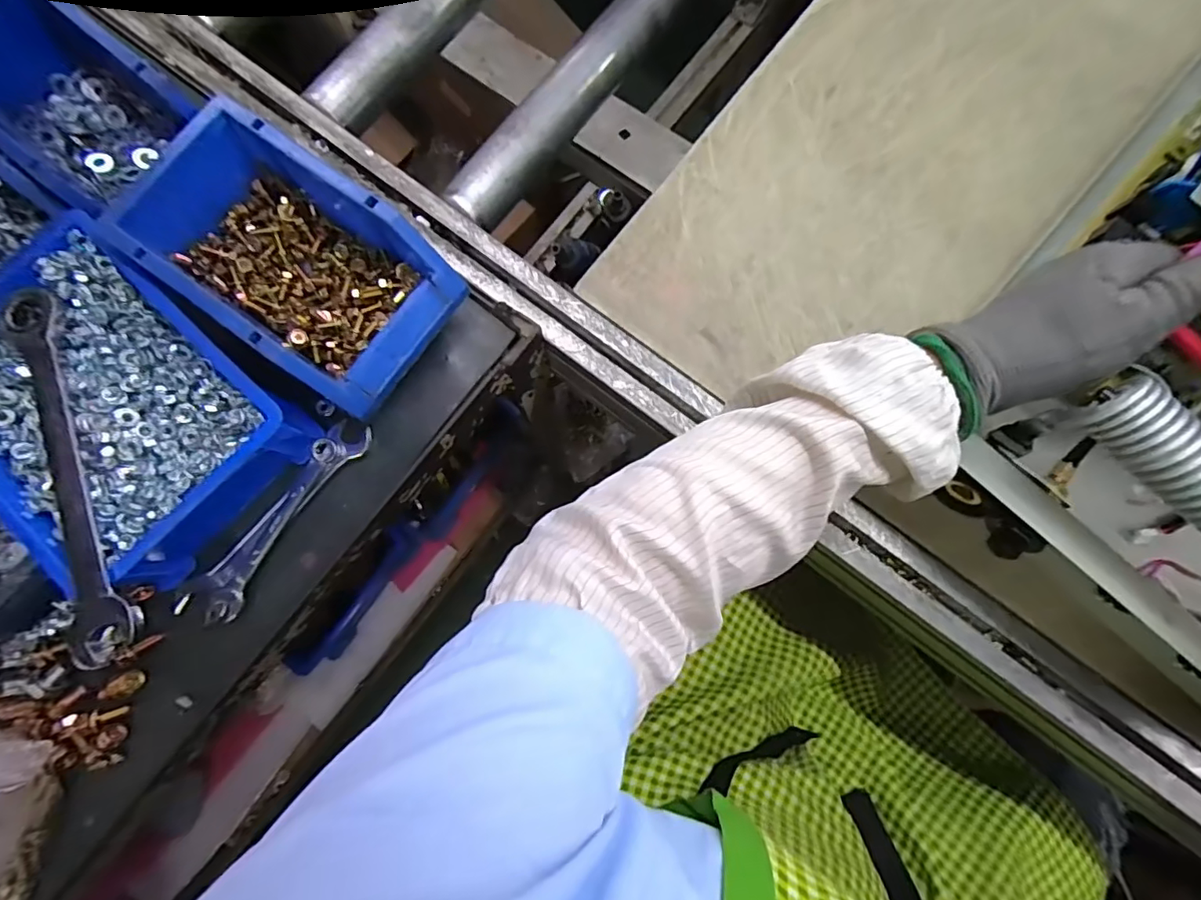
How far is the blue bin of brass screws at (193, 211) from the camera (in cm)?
36.7
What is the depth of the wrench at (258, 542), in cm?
36.8
